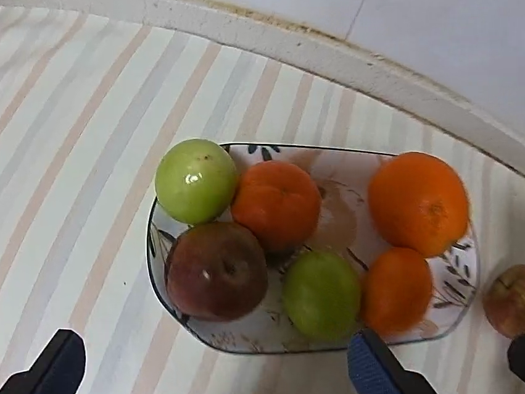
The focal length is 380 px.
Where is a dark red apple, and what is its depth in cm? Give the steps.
Position in the image: (216, 273)
Endpoints: (165, 272), (268, 272)
Span in pixels = 268 - 165 = 103 px
Real span ≈ 6.2 cm
Depth = focal length * real span / span in pixels = 380 * 6.2 / 103 = 22.9 cm
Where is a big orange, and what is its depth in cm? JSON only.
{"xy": [419, 205], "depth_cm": 23.2}
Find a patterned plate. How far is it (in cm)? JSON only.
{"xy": [456, 307], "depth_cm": 26.0}
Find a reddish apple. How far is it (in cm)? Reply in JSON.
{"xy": [517, 301], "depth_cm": 23.6}
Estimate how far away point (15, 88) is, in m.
0.33
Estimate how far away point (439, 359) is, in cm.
26.8
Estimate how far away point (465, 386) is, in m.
0.26
